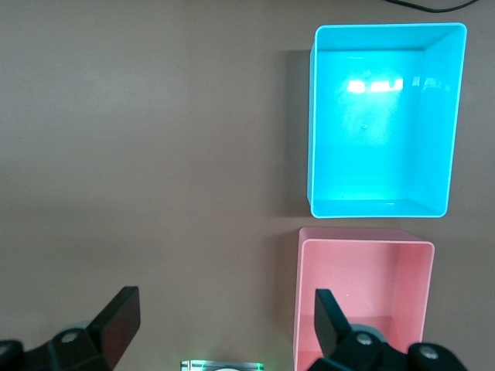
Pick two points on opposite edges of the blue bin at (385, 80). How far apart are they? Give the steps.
Real size ≈ 32.4 cm
Opposite edges: (384, 216), (389, 25)
Apparent size = √((389 − 384)² + (216 − 25)²) = 191 px
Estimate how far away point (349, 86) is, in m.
0.59
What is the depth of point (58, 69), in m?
0.59
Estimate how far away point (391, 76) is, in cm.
58.2
